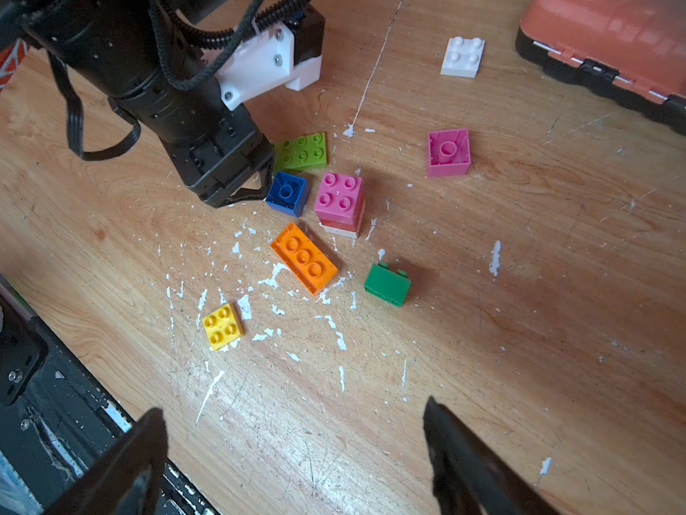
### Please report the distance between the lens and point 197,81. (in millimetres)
172

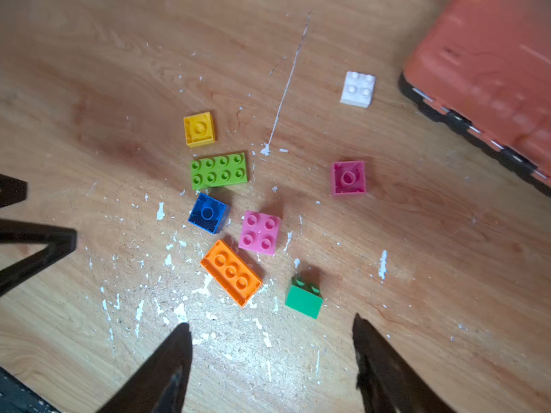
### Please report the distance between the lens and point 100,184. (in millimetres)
279

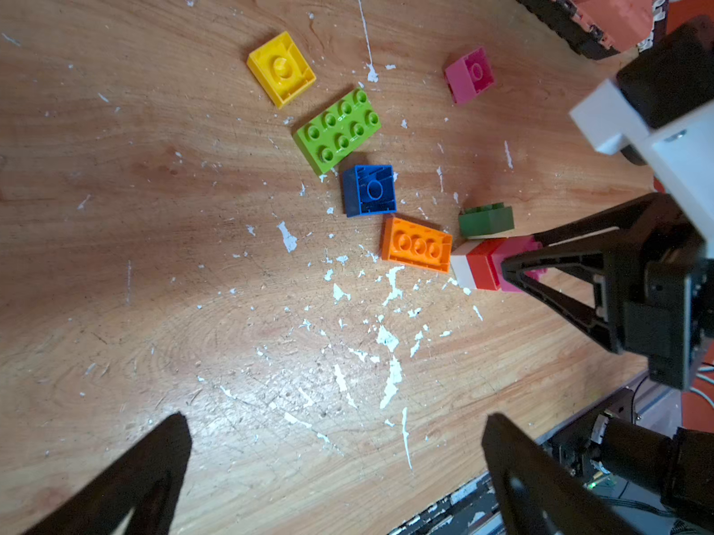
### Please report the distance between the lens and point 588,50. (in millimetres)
381

